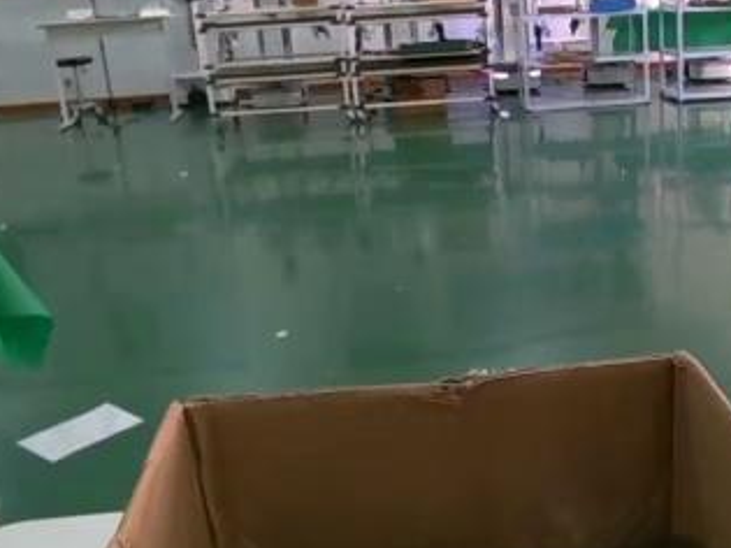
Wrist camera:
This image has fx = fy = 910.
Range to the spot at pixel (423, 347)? ~2.734 m
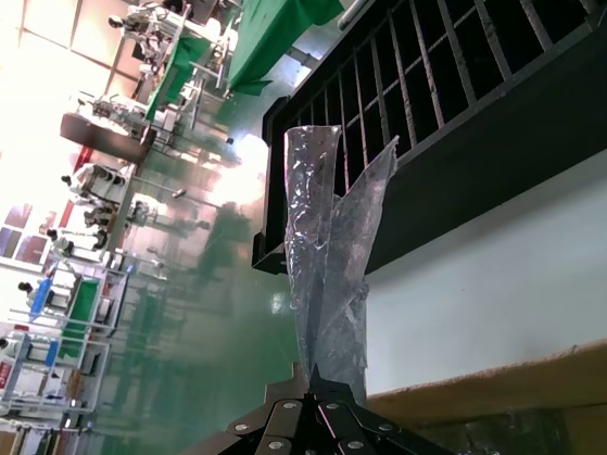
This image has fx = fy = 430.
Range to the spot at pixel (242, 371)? ~2.624 m
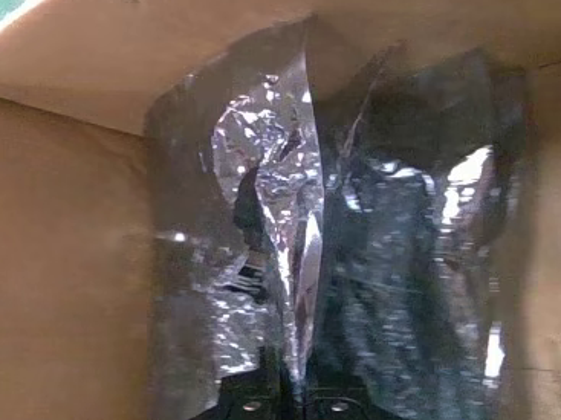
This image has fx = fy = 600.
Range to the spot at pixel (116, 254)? ~0.292 m
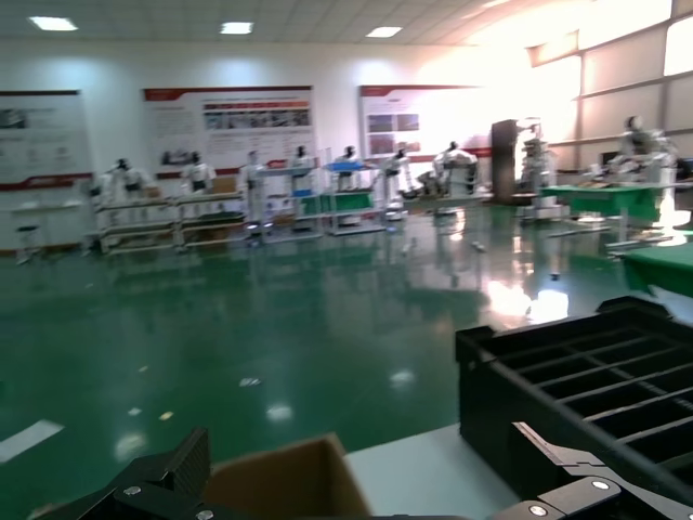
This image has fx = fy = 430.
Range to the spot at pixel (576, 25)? ~6.777 m
